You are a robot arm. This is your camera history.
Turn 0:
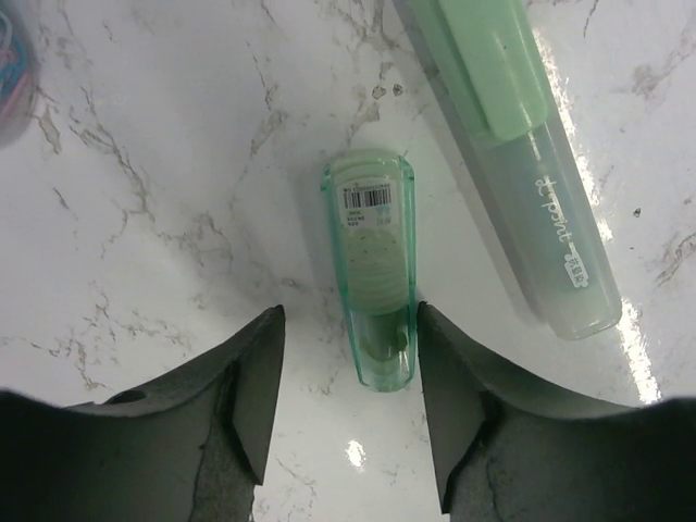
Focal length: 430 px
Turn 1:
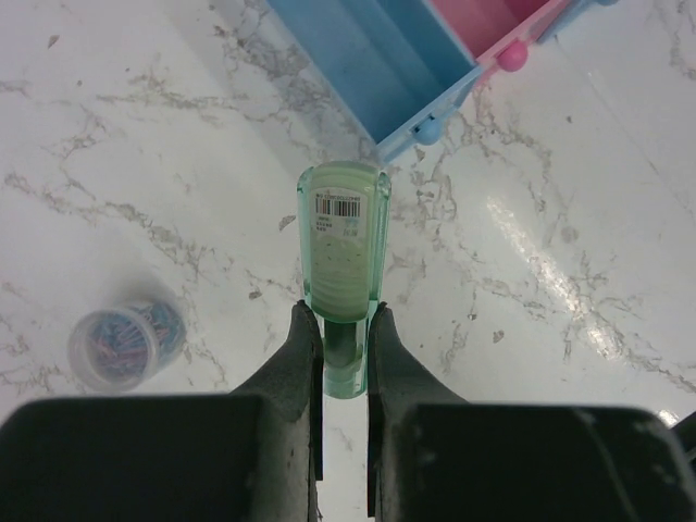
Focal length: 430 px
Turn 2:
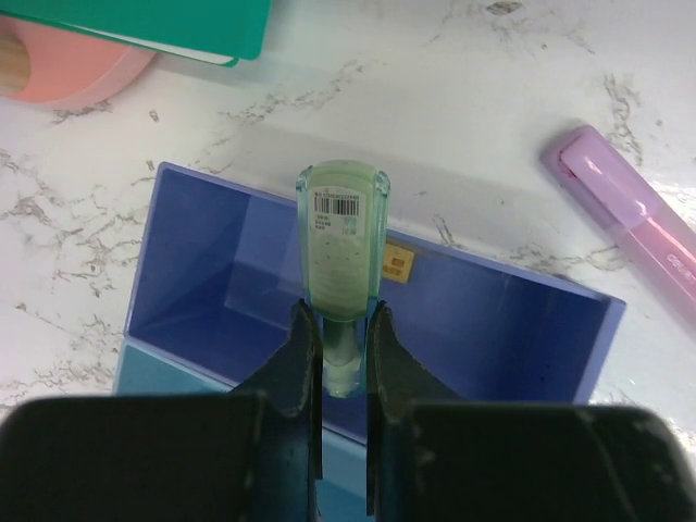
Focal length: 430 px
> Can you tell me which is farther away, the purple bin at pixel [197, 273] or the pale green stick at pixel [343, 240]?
purple bin
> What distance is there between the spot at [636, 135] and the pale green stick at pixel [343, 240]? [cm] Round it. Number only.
14
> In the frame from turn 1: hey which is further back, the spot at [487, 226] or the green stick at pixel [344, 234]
spot at [487, 226]
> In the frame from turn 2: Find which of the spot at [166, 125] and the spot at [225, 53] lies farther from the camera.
spot at [166, 125]
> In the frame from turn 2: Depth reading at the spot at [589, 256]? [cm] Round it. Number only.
19
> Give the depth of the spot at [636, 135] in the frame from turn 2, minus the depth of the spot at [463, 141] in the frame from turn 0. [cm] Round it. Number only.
5
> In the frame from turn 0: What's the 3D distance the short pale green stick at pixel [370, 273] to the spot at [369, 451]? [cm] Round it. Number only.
9
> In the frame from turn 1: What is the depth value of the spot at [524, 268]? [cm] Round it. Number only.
32
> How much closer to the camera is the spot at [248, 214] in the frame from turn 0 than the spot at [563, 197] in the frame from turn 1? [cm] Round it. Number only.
18
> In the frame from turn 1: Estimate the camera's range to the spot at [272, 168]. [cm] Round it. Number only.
32
